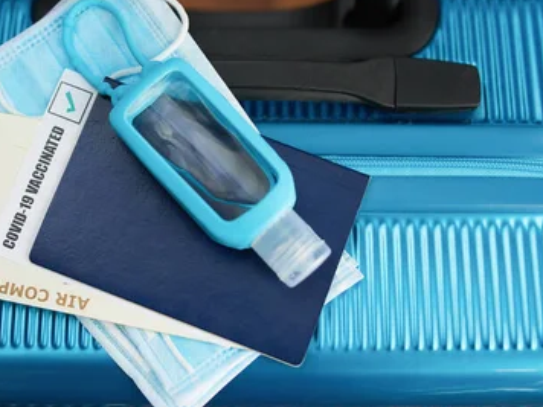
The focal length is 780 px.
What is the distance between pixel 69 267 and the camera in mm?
492

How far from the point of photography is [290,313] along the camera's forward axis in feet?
1.62

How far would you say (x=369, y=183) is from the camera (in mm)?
526

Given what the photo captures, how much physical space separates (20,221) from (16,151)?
5cm

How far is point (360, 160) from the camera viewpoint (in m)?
0.53

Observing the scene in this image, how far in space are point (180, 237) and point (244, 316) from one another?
0.06m

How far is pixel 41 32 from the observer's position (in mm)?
539

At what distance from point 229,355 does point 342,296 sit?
82 mm

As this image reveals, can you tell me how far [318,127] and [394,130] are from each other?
53 millimetres

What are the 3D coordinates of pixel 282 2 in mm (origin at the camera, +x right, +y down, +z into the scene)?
(15, -262, 1013)

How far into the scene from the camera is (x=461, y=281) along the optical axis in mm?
522

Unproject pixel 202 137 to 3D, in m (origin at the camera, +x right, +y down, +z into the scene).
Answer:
(-0.05, -0.04, 0.50)

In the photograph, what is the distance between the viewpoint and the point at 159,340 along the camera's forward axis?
493 mm

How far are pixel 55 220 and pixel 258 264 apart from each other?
0.13 m

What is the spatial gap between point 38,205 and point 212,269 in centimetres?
12

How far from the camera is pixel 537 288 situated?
525 mm

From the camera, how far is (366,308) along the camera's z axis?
512mm

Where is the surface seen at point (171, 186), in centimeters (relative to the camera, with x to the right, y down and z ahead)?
(-6, -1, 49)
